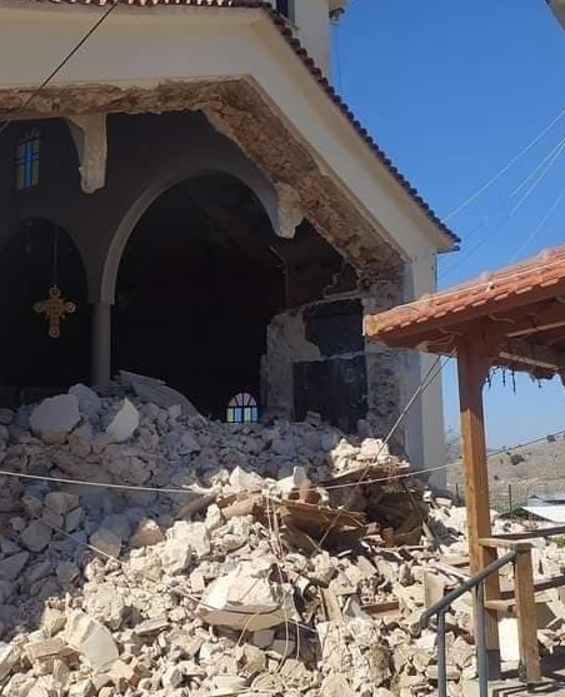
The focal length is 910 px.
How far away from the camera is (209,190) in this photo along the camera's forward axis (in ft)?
54.0

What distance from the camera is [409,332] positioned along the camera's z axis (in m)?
6.76

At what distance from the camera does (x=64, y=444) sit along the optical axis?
9954mm

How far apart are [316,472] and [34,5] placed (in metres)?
6.25

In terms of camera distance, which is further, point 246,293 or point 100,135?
point 246,293

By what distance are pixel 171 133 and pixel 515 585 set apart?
8.95m

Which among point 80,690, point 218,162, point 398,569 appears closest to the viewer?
point 80,690

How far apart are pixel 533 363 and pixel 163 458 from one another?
14.2ft

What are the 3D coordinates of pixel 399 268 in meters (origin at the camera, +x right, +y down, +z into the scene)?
(1.82, -1.26, 14.27)

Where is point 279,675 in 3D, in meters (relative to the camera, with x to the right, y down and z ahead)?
(-0.03, 2.50, 7.13)

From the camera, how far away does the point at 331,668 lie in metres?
7.26

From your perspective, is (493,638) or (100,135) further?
(100,135)

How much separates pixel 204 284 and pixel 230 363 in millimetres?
1822

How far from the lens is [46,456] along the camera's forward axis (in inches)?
382

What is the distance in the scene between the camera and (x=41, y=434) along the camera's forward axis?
32.5 ft

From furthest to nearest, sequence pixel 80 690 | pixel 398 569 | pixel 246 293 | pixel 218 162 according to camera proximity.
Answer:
pixel 246 293
pixel 218 162
pixel 398 569
pixel 80 690

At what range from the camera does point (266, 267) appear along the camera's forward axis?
1842 cm

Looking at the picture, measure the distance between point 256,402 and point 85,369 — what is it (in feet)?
12.7

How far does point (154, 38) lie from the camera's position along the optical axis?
10.2 m

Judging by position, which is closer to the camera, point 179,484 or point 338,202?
point 179,484

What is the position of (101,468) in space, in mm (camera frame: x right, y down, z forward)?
(-1951, 1291, 9759)

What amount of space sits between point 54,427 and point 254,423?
144 inches

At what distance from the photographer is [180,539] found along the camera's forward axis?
8.39 meters
